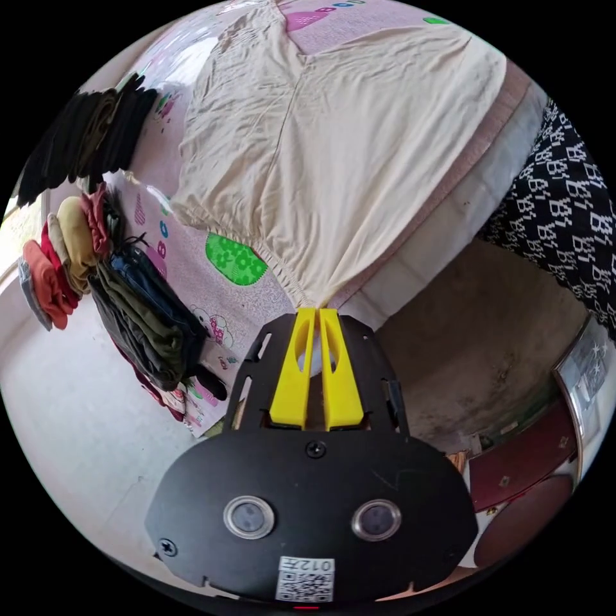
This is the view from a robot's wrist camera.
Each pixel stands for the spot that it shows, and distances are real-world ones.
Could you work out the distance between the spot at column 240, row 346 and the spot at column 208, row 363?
about 8.8 inches
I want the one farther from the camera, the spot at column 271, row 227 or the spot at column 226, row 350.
the spot at column 226, row 350
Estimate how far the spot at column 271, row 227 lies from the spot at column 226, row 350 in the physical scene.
about 14.1 inches
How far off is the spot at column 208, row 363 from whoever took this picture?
about 21.1 inches
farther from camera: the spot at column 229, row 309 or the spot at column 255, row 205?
the spot at column 229, row 309
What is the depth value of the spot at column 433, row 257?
about 8.4 inches
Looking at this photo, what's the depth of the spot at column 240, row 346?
about 16.5 inches
